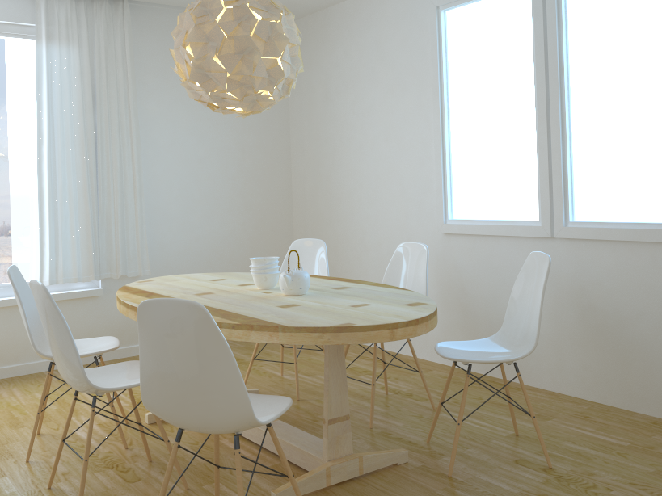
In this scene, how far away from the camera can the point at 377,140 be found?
5.32 meters

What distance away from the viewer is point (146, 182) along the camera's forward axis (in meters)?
5.57

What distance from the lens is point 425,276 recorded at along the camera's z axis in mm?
3932

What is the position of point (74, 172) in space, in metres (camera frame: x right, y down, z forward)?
(-1.84, -0.55, 5.16)

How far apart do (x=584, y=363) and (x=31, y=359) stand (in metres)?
3.70

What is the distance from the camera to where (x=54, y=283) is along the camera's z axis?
202 inches

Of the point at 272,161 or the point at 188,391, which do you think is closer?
the point at 188,391

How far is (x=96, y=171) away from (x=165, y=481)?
3340mm

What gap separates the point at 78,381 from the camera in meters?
2.84

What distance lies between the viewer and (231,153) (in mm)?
5977

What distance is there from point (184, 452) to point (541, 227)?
2270 millimetres

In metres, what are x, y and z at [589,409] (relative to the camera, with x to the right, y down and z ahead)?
(1.37, 0.86, 3.85)

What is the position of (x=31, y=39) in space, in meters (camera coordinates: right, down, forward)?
(-2.16, -1.50, 5.11)

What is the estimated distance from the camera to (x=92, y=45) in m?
5.24

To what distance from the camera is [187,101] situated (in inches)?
225

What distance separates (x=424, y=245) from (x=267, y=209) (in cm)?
246

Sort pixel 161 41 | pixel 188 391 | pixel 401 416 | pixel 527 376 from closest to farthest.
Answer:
pixel 188 391 < pixel 401 416 < pixel 527 376 < pixel 161 41

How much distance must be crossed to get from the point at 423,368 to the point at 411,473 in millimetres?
1754

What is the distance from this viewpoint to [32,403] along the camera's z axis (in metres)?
4.43

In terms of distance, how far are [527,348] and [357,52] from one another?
3069 millimetres

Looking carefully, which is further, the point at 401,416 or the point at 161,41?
the point at 161,41

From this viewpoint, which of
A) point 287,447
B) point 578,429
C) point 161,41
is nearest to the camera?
point 287,447

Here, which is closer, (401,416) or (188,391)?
(188,391)
